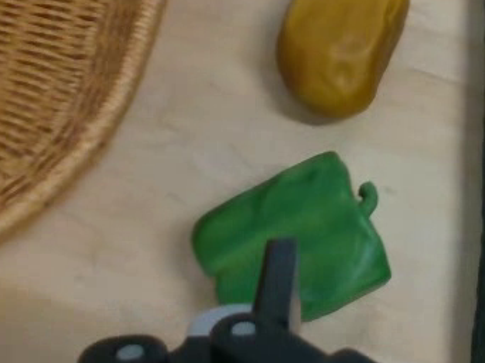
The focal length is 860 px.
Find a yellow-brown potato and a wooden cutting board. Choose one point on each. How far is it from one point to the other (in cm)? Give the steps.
Yellow-brown potato: at (348, 13), depth ≈ 39.6 cm
Wooden cutting board: at (101, 268), depth ≈ 39.2 cm
Gap in the image plane ≈ 16.3 cm
Depth gap = 39.6 − 39.2 = 0.4 cm
Total distance = √(gap in the image plane² + depth gap²) = √(16.3² + 0.4²) = 16.3 cm
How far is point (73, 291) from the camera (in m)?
0.389
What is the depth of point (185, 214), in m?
0.402
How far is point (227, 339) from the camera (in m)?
0.133
